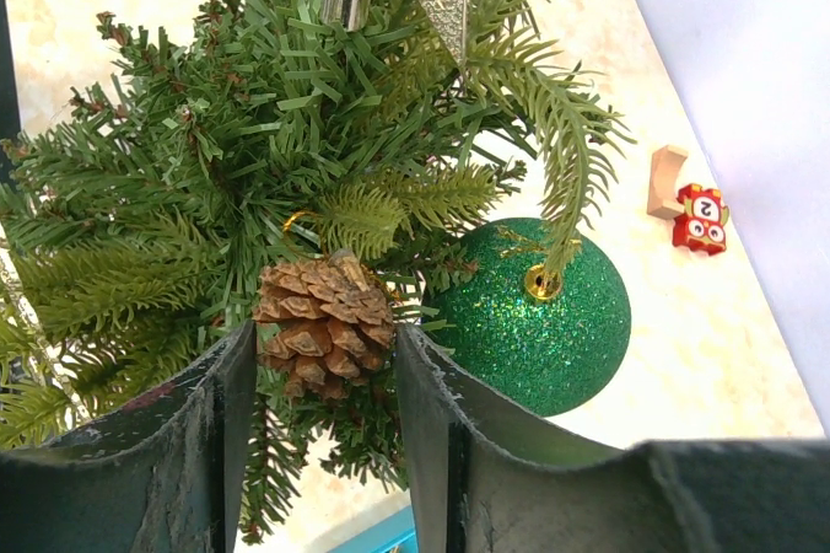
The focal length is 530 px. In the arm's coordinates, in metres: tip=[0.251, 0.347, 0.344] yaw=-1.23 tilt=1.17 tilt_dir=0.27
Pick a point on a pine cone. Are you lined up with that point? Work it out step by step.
Pine cone: at (323, 301)
Where the gripper would land if it went straight down: (326, 334)
Gap right in the image ≈ -0.003 m
Gap up in the image ≈ 0.006 m
Image right, in the arm's axes = (cos(yaw), sin(yaw)) = (cos(-1.23), sin(-1.23)) = (0.334, -0.942)
Image up, in the arm's axes = (-sin(yaw), cos(yaw)) = (0.942, 0.334)
Move = gap right · image right + gap up · image up = -0.003 · (0.334, -0.942) + 0.006 · (0.942, 0.334) = (0.005, 0.005) m
Goal = tip + move = (0.251, 0.347) + (0.005, 0.005) = (0.256, 0.352) m
Length of the move = √(0.005² + 0.005²) = 0.007 m
Lined up (within 0.02 m)? 0.007 < 0.02, so yes
